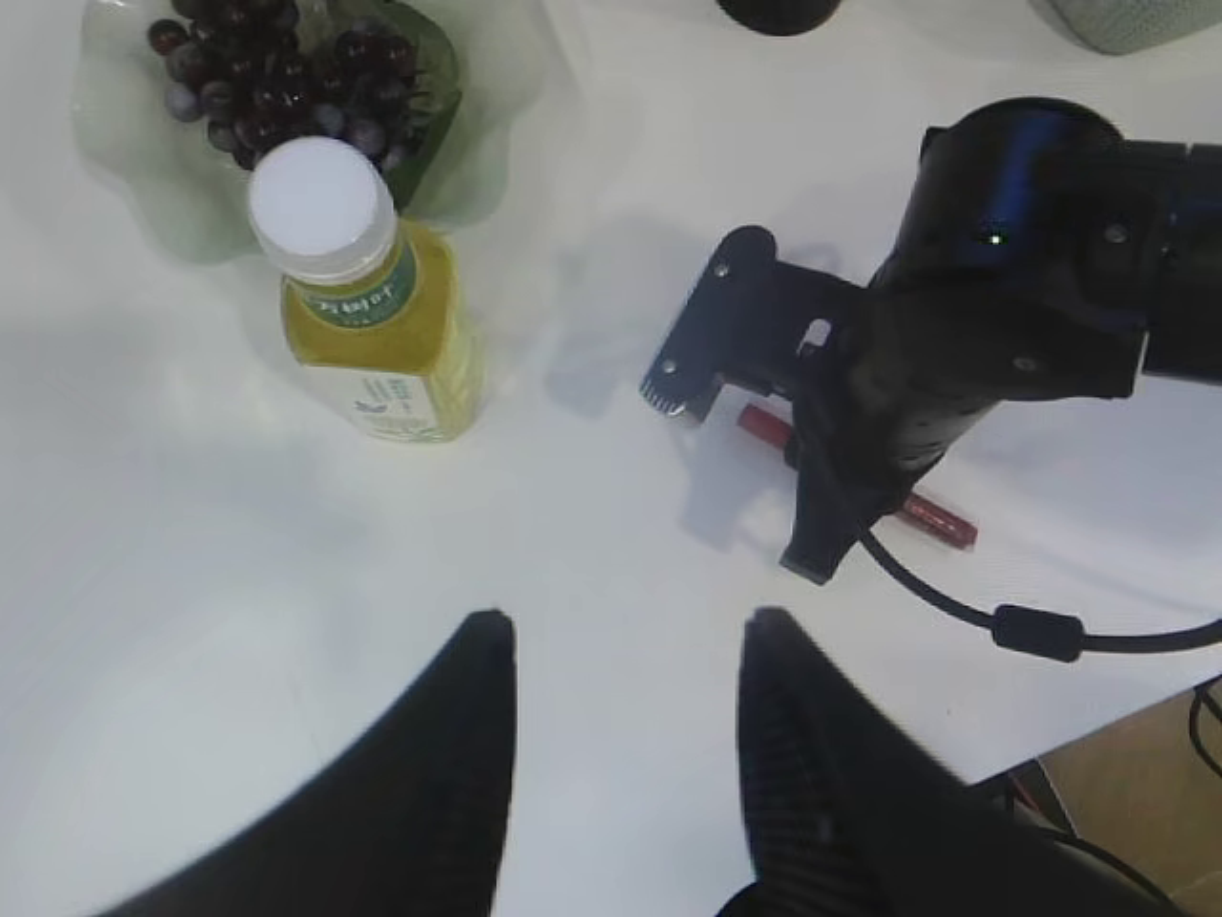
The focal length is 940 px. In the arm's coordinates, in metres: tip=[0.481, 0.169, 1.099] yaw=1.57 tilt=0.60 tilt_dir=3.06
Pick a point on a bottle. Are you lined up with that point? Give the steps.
Bottle: at (384, 342)
Going straight down, the gripper lands at: (580, 650)
Gap right in the picture ≈ -0.074 m
Gap up in the picture ≈ 0.108 m
Picture right, in the arm's axes = (cos(yaw), sin(yaw)) = (cos(1.57), sin(1.57)) = (0.001, 1.000)
Picture up, in the arm's axes = (-sin(yaw), cos(yaw)) = (-1.000, 0.001)
Move = gap right · picture right + gap up · picture up = -0.074 · (0.001, 1.000) + 0.108 · (-1.000, 0.001) = (-0.108, -0.074) m
Goal = tip + move = (0.481, 0.169) + (-0.108, -0.074) = (0.373, 0.095) m
Length of the move = √((-0.108)² + (-0.074)²) = 0.131 m
Lined up (within 0.02 m)? 0.131 ≥ 0.02, so no
